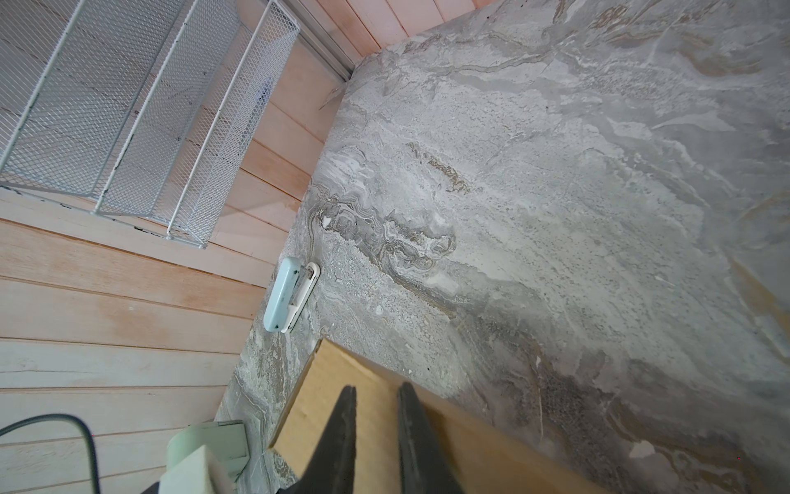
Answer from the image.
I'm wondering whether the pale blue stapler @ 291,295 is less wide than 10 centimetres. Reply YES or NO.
YES
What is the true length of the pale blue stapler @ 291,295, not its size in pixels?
10.1 centimetres
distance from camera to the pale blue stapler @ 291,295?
39.8 centimetres
